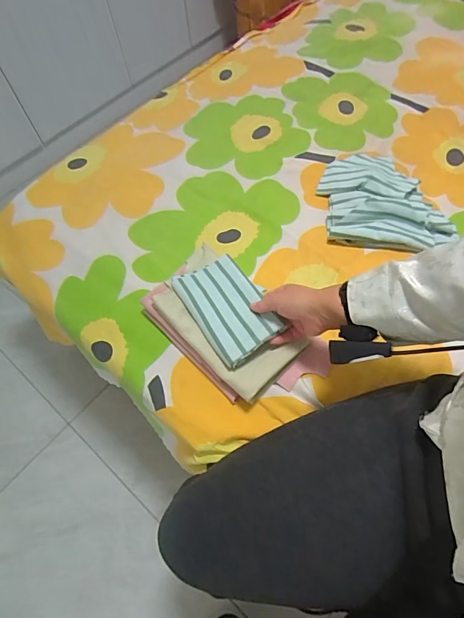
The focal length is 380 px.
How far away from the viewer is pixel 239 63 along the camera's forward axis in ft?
3.481

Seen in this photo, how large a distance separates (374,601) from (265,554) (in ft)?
0.379

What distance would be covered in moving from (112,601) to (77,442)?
0.388 meters

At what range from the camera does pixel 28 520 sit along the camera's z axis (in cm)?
97.3

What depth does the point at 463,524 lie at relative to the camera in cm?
29.3

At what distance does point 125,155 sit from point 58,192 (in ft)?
0.580

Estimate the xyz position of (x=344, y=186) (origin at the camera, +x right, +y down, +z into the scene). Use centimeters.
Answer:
(22.0, -23.8, 74.9)

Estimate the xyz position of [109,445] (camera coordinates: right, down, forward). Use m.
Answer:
(-0.337, 0.376, 1.057)

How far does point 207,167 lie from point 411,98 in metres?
0.528

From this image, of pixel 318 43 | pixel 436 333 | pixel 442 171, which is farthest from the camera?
pixel 318 43

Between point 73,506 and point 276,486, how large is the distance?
778mm

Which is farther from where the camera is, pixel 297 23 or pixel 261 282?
pixel 297 23

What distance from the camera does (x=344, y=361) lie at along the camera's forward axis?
0.453 m

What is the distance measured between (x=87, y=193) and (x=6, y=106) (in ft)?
3.131

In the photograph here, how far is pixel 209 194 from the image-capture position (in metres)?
0.793

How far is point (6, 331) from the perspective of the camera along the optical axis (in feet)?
4.255

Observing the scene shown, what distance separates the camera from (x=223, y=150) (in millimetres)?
863

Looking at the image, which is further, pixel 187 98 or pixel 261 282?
pixel 187 98

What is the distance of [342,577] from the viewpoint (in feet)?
1.316

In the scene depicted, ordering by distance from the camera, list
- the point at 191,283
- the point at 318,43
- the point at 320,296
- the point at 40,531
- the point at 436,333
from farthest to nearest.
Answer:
the point at 318,43 > the point at 40,531 > the point at 191,283 > the point at 320,296 > the point at 436,333

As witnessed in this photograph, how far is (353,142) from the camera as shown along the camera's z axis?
0.838 m

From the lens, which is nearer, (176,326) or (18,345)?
(176,326)

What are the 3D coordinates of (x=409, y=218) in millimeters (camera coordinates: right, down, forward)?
(315, -161, 682)
